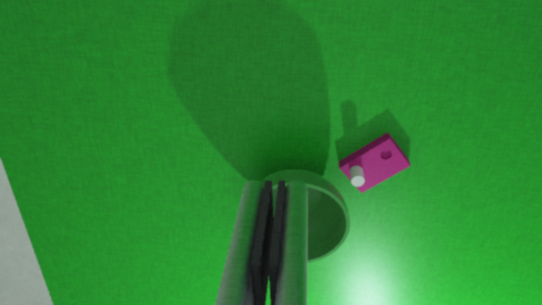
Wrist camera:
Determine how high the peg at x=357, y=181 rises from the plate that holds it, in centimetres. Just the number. 2
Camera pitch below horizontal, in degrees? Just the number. 55
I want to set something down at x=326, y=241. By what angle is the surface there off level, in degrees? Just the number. 77
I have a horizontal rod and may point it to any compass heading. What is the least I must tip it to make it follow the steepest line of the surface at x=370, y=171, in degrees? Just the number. 0
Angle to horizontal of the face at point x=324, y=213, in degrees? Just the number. 48
